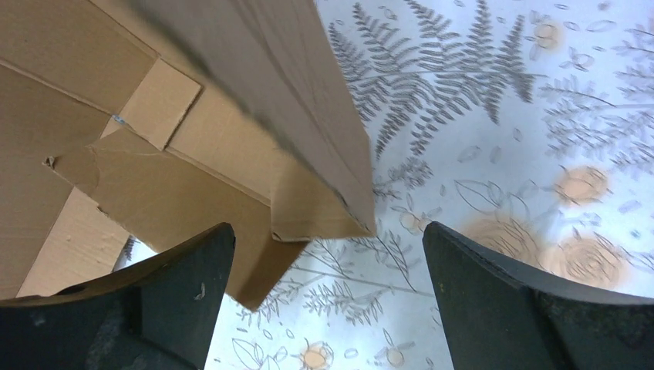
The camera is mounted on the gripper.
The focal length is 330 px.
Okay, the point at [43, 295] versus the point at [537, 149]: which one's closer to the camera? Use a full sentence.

Of the two, the point at [43, 295] and the point at [537, 149], the one nearest the camera is the point at [537, 149].

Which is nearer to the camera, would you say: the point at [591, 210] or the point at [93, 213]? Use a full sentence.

Out of the point at [591, 210] and the point at [93, 213], closest to the camera is the point at [591, 210].

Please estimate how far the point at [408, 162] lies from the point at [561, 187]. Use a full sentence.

The estimated distance from the point at [561, 187] to the point at [408, 162] is 78 mm.

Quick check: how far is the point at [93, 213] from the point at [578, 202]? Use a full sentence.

The Euclidean distance from the point at [93, 213] to the point at [578, 202] measures 309 mm.

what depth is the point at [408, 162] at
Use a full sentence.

The range from the camera to the point at [408, 162] is 193 mm.

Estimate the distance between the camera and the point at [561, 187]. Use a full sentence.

Along the camera's viewing axis, the point at [561, 187] is 168 mm out.

